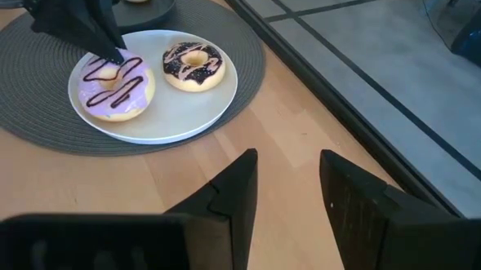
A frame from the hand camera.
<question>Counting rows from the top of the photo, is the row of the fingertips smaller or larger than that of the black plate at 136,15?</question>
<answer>Larger.</answer>
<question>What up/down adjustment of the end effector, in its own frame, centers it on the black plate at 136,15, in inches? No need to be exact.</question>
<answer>Up by 3 inches.</answer>
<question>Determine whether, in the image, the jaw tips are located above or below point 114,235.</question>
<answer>Above.</answer>
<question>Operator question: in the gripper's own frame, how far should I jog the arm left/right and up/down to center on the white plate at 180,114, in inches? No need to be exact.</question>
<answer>Left by 4 inches, then down by 2 inches.</answer>
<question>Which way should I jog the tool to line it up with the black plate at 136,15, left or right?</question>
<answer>Left.</answer>
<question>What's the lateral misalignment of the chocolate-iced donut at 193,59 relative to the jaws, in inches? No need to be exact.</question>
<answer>Left by 4 inches.</answer>
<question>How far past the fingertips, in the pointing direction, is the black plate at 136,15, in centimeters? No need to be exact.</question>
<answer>36 centimeters.</answer>
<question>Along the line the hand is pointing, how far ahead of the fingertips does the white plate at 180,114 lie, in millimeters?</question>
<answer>203 millimeters.</answer>
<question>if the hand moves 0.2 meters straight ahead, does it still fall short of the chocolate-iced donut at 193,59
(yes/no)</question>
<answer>Yes.</answer>
